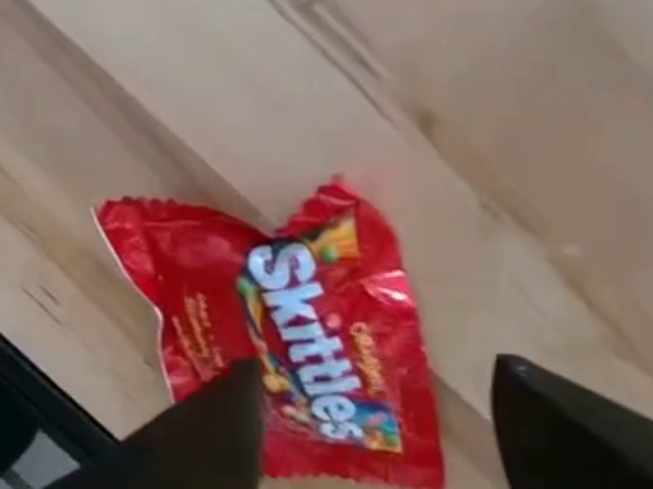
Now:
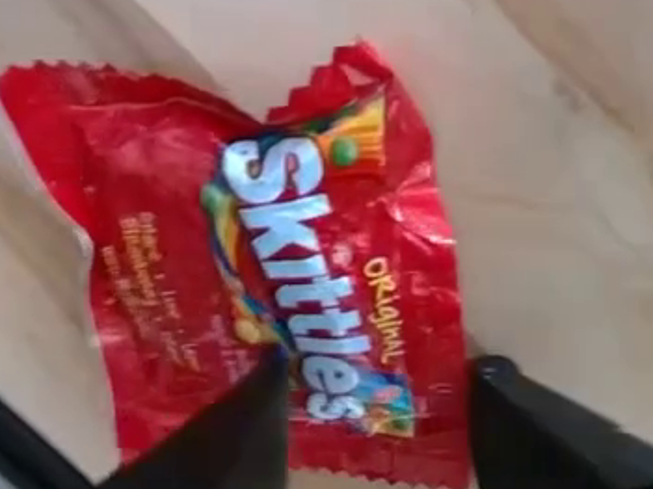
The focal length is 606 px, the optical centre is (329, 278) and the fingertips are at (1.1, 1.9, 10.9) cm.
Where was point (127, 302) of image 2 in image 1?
[188, 354]
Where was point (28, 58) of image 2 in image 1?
[118, 195]
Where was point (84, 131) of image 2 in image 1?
[156, 240]
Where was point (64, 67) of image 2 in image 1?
[141, 200]
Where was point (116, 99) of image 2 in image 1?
[177, 219]
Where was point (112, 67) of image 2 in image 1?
[173, 201]
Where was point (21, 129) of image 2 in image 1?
[113, 239]
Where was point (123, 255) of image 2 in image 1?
[185, 323]
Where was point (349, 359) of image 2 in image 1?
[346, 394]
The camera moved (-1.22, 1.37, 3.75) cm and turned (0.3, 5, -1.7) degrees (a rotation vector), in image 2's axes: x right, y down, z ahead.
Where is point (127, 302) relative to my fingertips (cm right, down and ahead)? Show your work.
Match in image 1: (188, 354)
Lens distortion: small
Without the rotation = (188, 354) rotated by (-0.3, -5, 1.7) degrees = (129, 354)
Disparity in y = 354 - 302 = 52 px
Pixels from centre = 354 - 278 = 76 px
Depth = (focal length × move down - pixels from centre × move ahead) / disparity = (606 × 1.37 - 76 × 3.75) / 52 = (830.22 - 285) / 52 = 545.22 / 52 = 10.5 cm
Right of the camera = (x - centre x) × depth / focal length = (127 - 329) × 10.5 / 606 = -3.5 cm
Down from the camera = (y - centre y) × depth / focal length = (302 - 278) × 10.5 / 606 = 0.4 cm
Offset = (right, down, depth) - fingertips = (-3.5, 0.4, 10.5) - (1.1, 1.9, 10.9) = (-4.6, -1.5, -0.4) cm
Between the fingers? maybe
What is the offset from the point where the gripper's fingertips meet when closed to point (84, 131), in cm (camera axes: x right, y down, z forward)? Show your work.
Match in image 1: (156, 240)
Lens distortion: small
Without the rotation = (156, 240) rotated by (-0.3, -5, 1.7) degrees = (98, 236)
Disparity in y = 236 - 131 = 105 px
Pixels from centre = 236 - 278 = -42 px
Depth = (focal length × move down - pixels from centre × move ahead) / disparity = (606 × 1.37 - (-42) × 3.75) / 105 = (830.22 - (-157.5)) / 105 = 987.72 / 105 = 9.4 cm
Right of the camera = (x - centre x) × depth / focal length = (84 - 329) × 9.4 / 606 = -3.8 cm
Down from the camera = (y - centre y) × depth / focal length = (131 - 278) × 9.4 / 606 = -2.3 cm
Offset = (right, down, depth) - fingertips = (-3.8, -2.3, 9.4) - (1.1, 1.9, 10.9) = (-4.9, -4.2, -1.5) cm
Between the fingers? no
